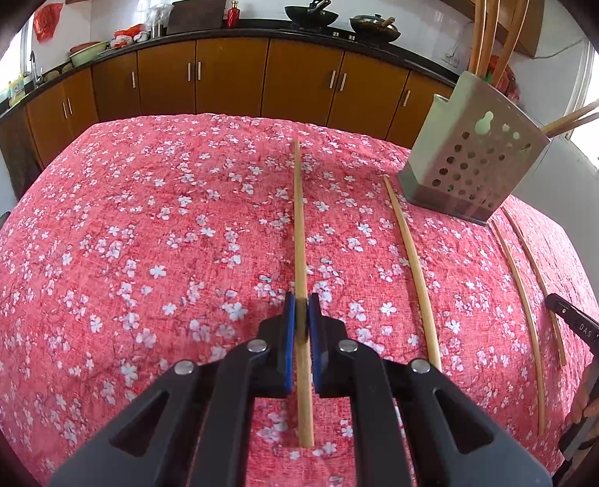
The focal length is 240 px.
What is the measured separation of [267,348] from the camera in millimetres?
70

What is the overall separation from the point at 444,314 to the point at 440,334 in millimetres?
17

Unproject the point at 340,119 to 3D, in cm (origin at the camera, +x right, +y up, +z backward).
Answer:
(23.5, 70.9, -119.7)

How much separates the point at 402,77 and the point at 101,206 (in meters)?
1.40

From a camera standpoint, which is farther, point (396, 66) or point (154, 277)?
point (396, 66)

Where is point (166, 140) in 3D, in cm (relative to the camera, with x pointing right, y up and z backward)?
(-15.3, 11.8, -22.1)

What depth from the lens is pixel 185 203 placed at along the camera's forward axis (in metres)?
0.17

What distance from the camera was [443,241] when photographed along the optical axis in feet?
0.62

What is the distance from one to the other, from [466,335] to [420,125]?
4.805ft

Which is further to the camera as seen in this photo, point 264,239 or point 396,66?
point 396,66

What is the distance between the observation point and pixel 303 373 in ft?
0.34

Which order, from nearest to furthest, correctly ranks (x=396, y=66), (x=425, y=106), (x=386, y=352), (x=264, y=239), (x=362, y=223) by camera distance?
(x=386, y=352) < (x=264, y=239) < (x=362, y=223) < (x=396, y=66) < (x=425, y=106)

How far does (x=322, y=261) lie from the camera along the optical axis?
15.4cm

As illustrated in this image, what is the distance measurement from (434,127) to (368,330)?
0.18 meters

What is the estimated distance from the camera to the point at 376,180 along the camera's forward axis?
0.750ft

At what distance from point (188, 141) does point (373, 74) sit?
1197 mm

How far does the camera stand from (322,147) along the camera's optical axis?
0.831 feet

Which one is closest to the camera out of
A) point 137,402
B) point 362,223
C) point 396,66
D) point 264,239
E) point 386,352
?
point 137,402

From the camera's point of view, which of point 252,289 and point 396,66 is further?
point 396,66

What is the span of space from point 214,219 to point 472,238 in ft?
0.82

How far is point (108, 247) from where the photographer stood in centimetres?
12.8

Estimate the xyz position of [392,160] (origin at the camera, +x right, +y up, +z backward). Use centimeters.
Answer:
(11.7, 10.4, -26.7)

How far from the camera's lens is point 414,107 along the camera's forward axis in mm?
1097
